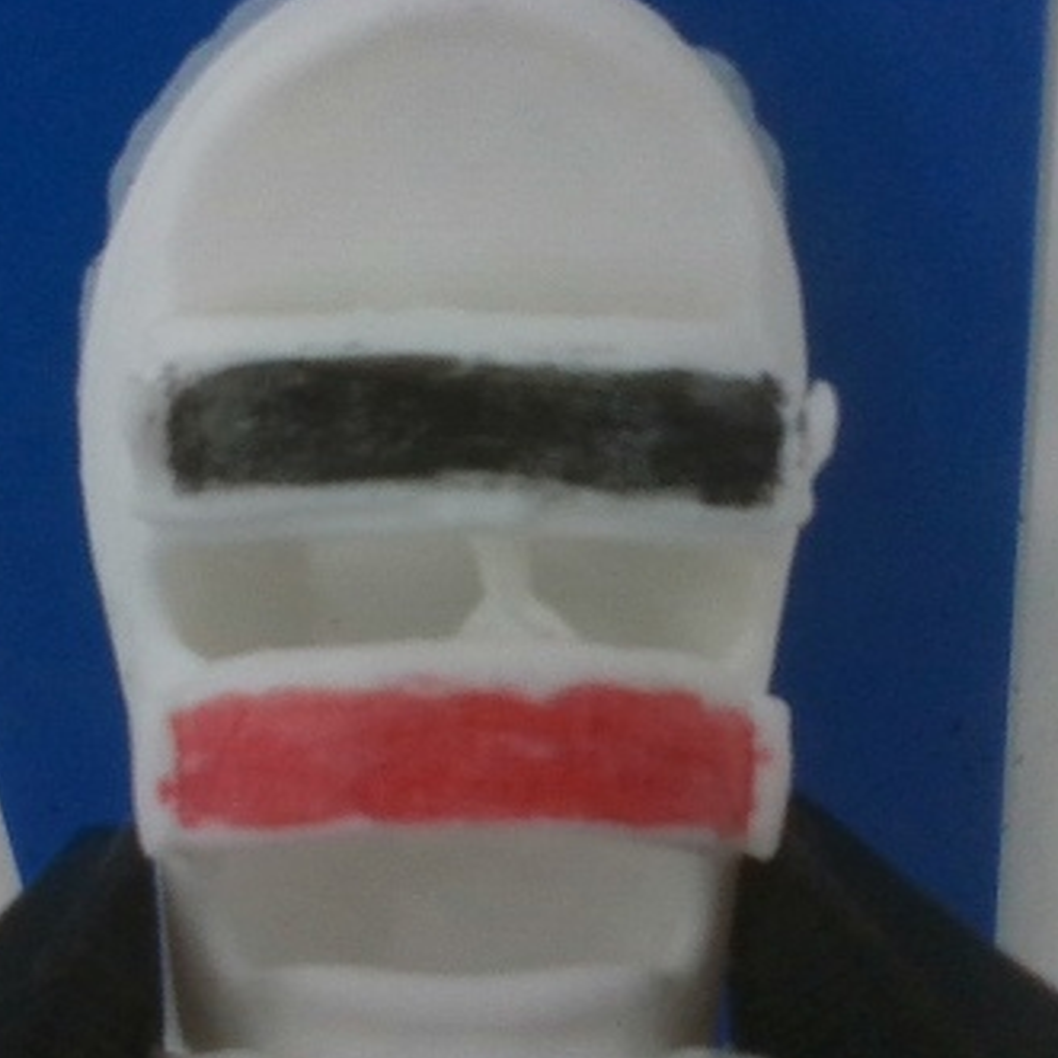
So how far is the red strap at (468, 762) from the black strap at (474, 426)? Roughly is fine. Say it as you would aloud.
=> two centimetres
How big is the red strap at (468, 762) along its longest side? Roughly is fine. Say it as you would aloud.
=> four centimetres
